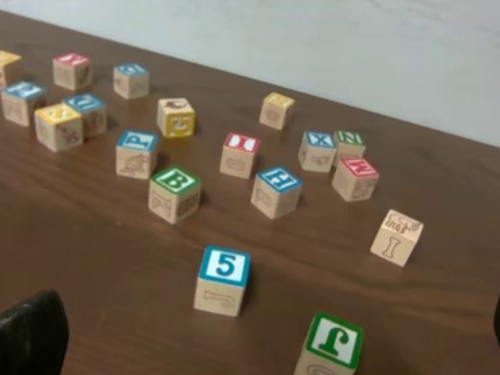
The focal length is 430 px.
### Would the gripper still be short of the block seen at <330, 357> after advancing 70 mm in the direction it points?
Yes.

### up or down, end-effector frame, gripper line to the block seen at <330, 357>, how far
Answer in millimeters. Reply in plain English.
Measured in the wrist cam image, the block seen at <330, 357>'s vertical distance from the end effector's aim line is 120 mm down.

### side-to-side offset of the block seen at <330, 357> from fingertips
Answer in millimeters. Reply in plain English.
The horizontal offset in the image from the tool tip to the block seen at <330, 357> is 32 mm right.

